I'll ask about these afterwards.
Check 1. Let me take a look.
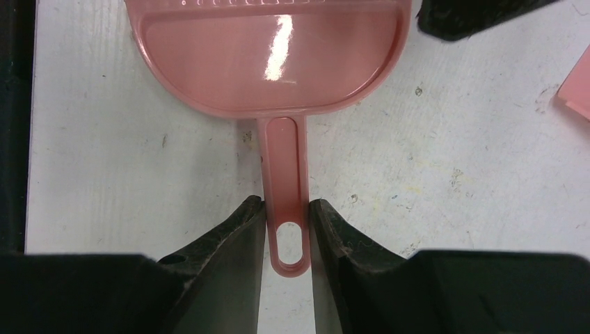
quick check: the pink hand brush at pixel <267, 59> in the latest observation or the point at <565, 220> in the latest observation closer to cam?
the pink hand brush at pixel <267, 59> in the latest observation
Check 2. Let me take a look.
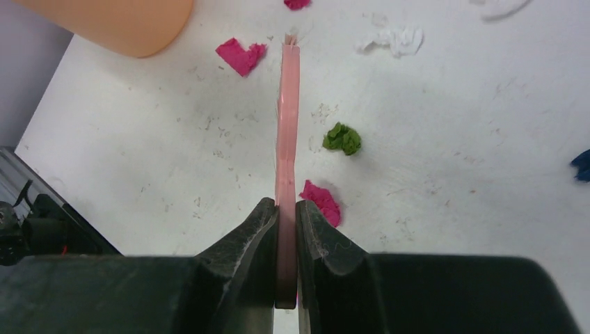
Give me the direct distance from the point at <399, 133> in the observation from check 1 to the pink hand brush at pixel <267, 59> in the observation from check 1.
roughly 10.3 cm
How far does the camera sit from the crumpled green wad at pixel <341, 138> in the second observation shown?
roughly 38.7 cm
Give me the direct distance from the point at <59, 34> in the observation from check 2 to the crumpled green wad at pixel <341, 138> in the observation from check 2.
roughly 66.5 cm
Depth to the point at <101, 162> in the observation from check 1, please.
roughly 14.9 cm
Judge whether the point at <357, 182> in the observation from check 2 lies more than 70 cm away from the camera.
no
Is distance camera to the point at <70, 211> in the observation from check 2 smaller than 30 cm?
no
